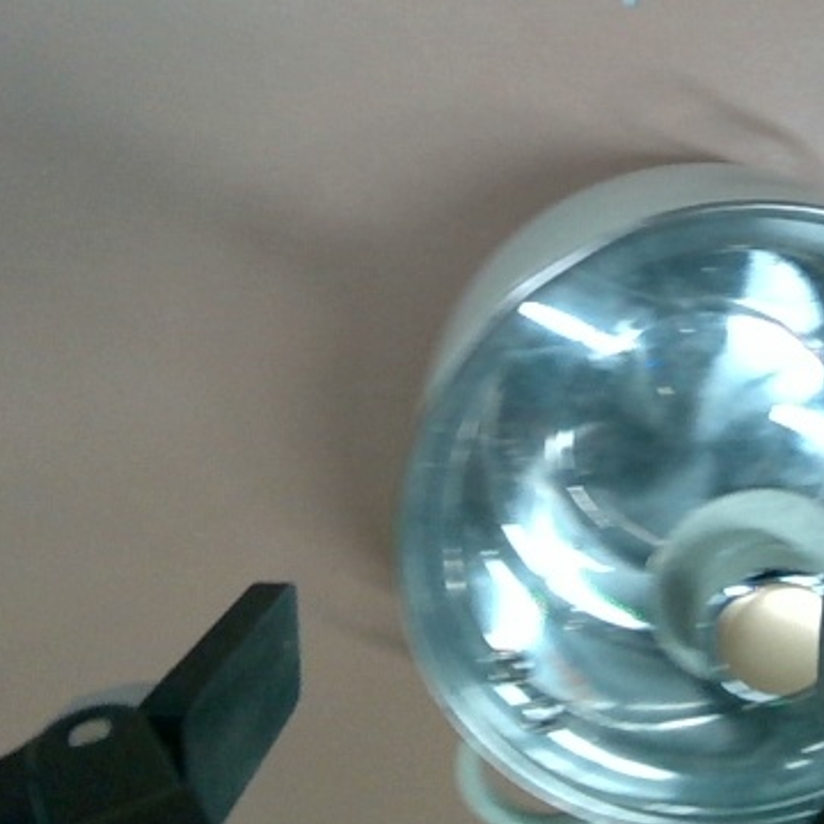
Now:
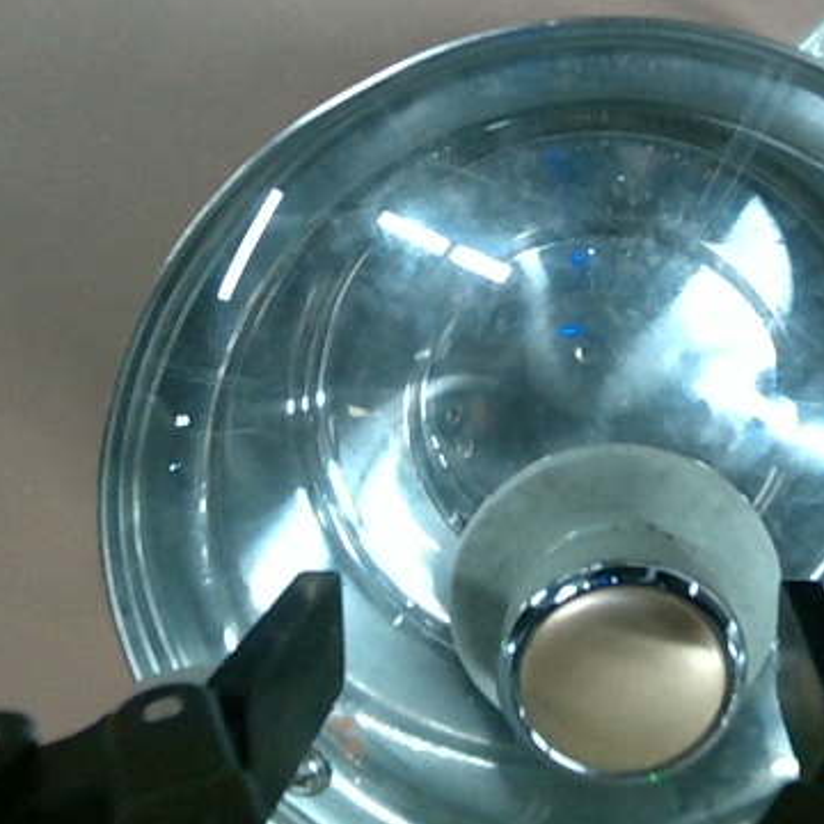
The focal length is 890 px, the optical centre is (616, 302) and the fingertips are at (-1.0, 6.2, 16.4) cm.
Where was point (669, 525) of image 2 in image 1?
[793, 541]
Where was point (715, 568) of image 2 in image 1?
out of view
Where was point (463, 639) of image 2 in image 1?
[665, 624]
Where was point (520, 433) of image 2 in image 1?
[641, 462]
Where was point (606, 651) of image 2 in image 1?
[770, 625]
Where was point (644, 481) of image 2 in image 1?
[775, 514]
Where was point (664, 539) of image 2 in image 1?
[792, 550]
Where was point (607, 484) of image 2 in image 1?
[752, 518]
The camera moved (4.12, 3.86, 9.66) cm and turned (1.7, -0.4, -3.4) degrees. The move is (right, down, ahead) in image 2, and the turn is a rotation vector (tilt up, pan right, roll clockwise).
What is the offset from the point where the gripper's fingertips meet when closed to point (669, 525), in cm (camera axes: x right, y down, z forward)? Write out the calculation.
In image 1: (793, 541)
Lens distortion: small
With the camera's turn undone = (793, 541) rotated by (-1.7, 0.4, 3.4) degrees = (786, 580)
Parallax in x = 786 − 669 = 117 px
Pixels from centre = 786 − 616 = 170 px
Depth = (focal length × move right − pixels from centre × move ahead) / parallax = (890 × 4.12 − 170 × 9.66) / 117 = (3666.8 − 1642.2) / 117 = 2024.6 / 117 = 17.3 cm
Right of the camera = (x − centre x) × depth / focal length = (669 − 616) × 17.3 / 890 = 1.0 cm
Down from the camera = (y − centre y) × depth / focal length = (525 − 302) × 17.3 / 890 = 4.3 cm
Offset = (right, down, depth) − fingertips = (1.0, 4.3, 17.3) − (-1.0, 6.2, 16.4) = (2.0, -1.9, 0.9) cm
Between the fingers? maybe
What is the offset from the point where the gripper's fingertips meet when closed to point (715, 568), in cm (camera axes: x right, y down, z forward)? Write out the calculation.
In image 1: out of view, so can't triangulate
Estimated depth ≈ 16.6 cm
Right of the camera = (x − centre x) × depth / focal length = (715 − 616) × 16.6 / 890 = 1.8 cm
Down from the camera = (y − centre y) × depth / focal length = (568 − 302) × 16.6 / 890 = 5.0 cm
Offset = (right, down, depth) − fingertips = (1.8, 5.0, 16.6) − (-1.0, 6.2, 16.4) = (2.8, -1.2, 0.2) cm
Between the fingers? maybe
